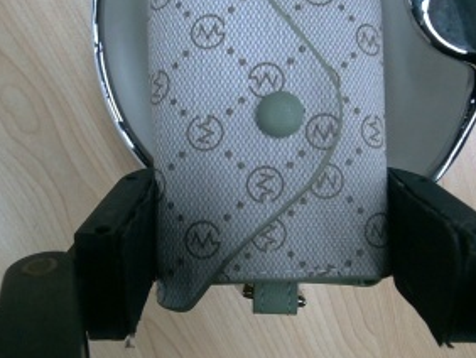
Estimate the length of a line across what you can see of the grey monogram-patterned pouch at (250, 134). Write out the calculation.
Real span ≈ 4.9 cm
Edges: (158, 138), (384, 130)
Span in the image = √((384 − 158)² + (138 − 130)²) = 226 px
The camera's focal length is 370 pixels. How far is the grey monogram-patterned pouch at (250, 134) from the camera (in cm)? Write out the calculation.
Depth = focal length × real span / span in the image = 370 × 4.9 / 226 = 8.0 cm
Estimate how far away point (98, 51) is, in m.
0.12
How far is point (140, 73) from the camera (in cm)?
11.8
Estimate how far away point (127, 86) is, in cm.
12.4
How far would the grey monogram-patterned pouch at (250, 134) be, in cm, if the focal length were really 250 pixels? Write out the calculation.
Depth = focal length × real span / span in the image = 250 × 4.9 / 226 = 5.4 cm
